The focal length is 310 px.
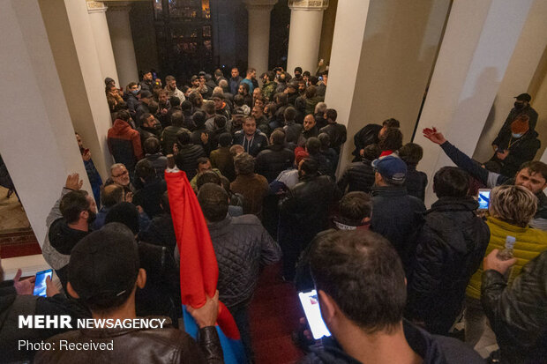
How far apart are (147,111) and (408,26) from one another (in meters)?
4.75

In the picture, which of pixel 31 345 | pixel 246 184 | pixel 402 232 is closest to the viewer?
pixel 31 345

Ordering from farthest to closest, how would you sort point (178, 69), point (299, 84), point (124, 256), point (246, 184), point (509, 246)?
point (178, 69)
point (299, 84)
point (246, 184)
point (509, 246)
point (124, 256)

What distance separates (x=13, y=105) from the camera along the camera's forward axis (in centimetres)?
260

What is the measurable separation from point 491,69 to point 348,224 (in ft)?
9.22

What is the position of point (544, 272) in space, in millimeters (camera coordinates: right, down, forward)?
(1427, 478, 1630)

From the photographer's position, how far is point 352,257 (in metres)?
1.07

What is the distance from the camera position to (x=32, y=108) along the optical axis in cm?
265

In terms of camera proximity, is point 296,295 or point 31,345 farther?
point 296,295

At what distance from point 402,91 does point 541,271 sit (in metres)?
4.39

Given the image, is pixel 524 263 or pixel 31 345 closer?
pixel 31 345

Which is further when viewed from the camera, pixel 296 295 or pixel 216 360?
pixel 296 295

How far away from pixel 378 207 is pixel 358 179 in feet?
3.59

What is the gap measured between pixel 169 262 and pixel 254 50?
35.1ft

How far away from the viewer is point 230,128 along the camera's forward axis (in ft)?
17.7

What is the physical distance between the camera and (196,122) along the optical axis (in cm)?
465

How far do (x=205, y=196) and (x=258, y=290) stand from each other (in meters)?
1.87

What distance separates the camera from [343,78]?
5.20 metres

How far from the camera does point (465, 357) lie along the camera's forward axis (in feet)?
3.42

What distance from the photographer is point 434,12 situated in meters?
4.98

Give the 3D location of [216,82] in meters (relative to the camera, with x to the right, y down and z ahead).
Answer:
(-1.71, -2.99, 9.30)

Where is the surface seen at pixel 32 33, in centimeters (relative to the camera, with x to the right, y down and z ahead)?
(-195, -120, 250)

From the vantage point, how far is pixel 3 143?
2729 mm
